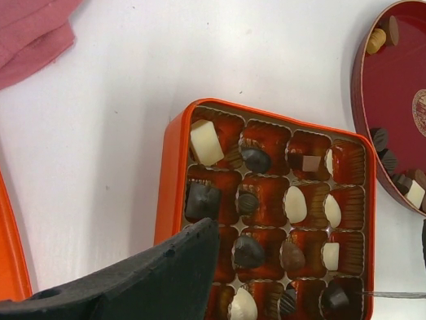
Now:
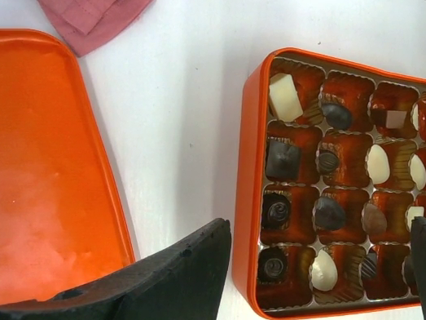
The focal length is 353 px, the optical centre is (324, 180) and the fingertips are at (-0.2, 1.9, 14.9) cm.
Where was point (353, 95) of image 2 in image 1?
[272, 141]
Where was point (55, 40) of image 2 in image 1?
out of view
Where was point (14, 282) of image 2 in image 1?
out of view
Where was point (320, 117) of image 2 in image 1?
[240, 161]
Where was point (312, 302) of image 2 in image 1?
out of view
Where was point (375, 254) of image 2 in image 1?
[294, 289]
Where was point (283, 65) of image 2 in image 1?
[204, 113]
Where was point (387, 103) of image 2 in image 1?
[304, 148]
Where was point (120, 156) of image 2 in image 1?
[25, 199]
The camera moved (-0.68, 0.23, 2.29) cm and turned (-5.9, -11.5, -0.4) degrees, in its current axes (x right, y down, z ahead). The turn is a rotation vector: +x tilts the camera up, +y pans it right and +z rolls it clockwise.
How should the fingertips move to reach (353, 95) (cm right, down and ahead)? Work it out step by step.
In image 1: (272, 141)
Lens distortion: small
Corrected for the turn = (272, 141) rotated by (5.9, 11.5, 0.4) degrees = (343, 104)
Disparity in x = 343 − 353 = -10 px
Pixels from centre = 343 − 324 = 19 px
Depth = (focal length × move right − pixels from centre × move ahead) ÷ disparity = (353 × (-0.68) − 19 × 2.29) ÷ (-10) = (-240.04 − 43.51) ÷ (-10) = -283.55 ÷ (-10) = 28.4 cm
Right of the camera = (x − centre x) × depth ÷ focal length = (353 − 324) × 28.4 ÷ 353 = 2.3 cm
Down from the camera = (y − centre y) × depth ÷ focal length = (95 − 180) × 28.4 ÷ 353 = -6.8 cm
Offset = (right, down, depth) − fingertips = (2.3, -6.8, 28.4) − (-0.2, 1.9, 14.9) = (2.5, -8.7, 13.5) cm
Between the fingers? no
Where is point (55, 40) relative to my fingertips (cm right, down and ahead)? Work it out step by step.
In image 1: out of view, so can't triangulate
Depth by eye ≈ 21.7 cm
Right of the camera ≈ -16.7 cm
Down from the camera ≈ -8.7 cm
Offset = (right, down, depth) − fingertips = (-16.7, -8.7, 21.7) − (-0.2, 1.9, 14.9) = (-16.5, -10.6, 6.8) cm
Between the fingers? no
